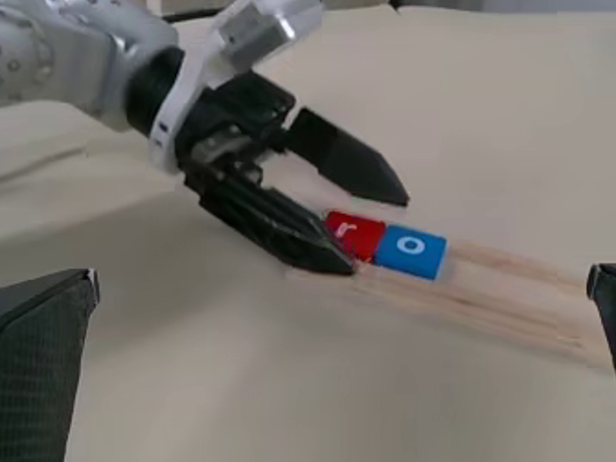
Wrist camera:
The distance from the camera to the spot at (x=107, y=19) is 34.2 cm.
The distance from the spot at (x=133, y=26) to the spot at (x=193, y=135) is 6.2 cm.
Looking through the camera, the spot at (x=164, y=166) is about 34.6 cm away.
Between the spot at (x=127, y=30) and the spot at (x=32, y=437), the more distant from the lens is the spot at (x=127, y=30).
